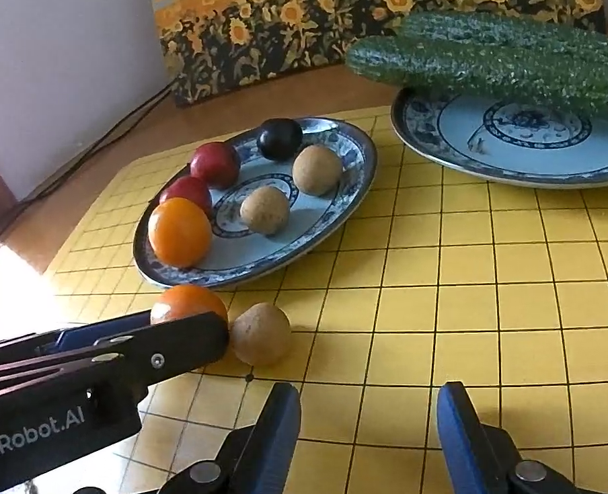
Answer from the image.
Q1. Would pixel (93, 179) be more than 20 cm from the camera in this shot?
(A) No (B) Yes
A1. (B)

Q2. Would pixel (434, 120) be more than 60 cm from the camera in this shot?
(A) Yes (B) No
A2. (B)

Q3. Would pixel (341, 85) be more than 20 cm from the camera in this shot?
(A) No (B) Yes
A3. (B)

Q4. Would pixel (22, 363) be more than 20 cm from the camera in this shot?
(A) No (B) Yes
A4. (A)

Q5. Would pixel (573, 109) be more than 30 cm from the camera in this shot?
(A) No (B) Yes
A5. (A)

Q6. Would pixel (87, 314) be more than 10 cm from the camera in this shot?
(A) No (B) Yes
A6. (B)

